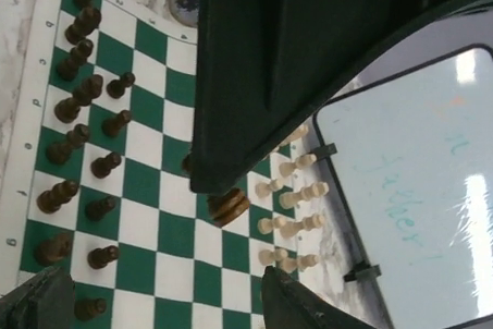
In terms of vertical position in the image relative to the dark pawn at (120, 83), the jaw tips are further down.
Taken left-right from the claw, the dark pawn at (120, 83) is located 4.5 centimetres left.
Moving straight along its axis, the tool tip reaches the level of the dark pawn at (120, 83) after 25.2 centimetres.
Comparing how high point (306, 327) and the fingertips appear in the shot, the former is lower.
